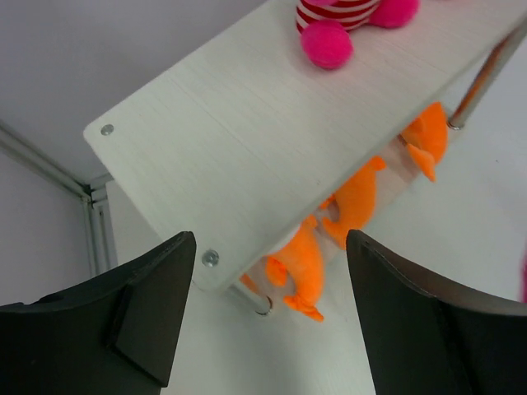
does the gripper's pointing line pass within 0.02 m of the striped doll at (324,20)
Options: No | Yes
No
How far in front of the tool tip does the striped doll at (324,20) sit along the tool axis, ignoring sideways offset?
Options: 0.112 m | 0.062 m | 0.035 m | 0.201 m
0.201 m
